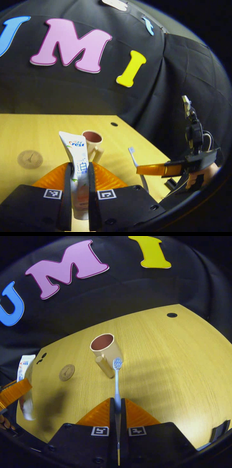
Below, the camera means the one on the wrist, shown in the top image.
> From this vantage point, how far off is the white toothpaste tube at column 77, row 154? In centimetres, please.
11.8
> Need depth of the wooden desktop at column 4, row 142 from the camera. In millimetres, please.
195
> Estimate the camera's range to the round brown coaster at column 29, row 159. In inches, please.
8.5
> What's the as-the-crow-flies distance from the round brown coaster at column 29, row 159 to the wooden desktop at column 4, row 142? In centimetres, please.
14.2
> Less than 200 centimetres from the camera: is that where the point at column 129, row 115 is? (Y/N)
Y.
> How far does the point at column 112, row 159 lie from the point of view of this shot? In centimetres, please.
40.2
